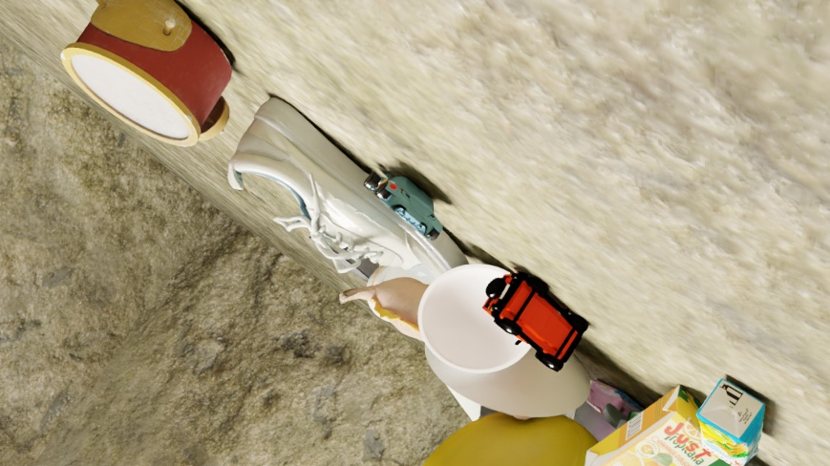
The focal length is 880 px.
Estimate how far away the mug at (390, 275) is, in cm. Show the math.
Endpoints: (372, 312), (422, 266)
Physical size: about 8.8 cm
Size in pixels = sqrt((422 - 372)^2 + (312 - 266)^2) = 68 px
Depth = focal length * physical size / size in pixels = 880 * 8.8 / 68 = 113.9 cm
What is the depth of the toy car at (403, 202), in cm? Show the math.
Endpoints: (371, 172), (442, 232)
Physical size: about 7.5 cm
Size in pixels = sqrt((442 - 371)^2 + (232 - 172)^2) = 93 px
Depth = focal length * physical size / size in pixels = 880 * 7.5 / 93 = 71.0 cm
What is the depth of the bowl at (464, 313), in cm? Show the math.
Endpoints: (425, 344), (529, 344)
Physical size: about 9.7 cm
Size in pixels = 529 - 425 = 104 px
Depth = focal length * physical size / size in pixels = 880 * 9.7 / 104 = 82.1 cm
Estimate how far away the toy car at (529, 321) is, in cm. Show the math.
Endpoints: (490, 281), (574, 350)
Physical size: about 9.5 cm
Size in pixels = sqrt((574 - 490)^2 + (350 - 281)^2) = 109 px
Depth = focal length * physical size / size in pixels = 880 * 9.5 / 109 = 76.7 cm
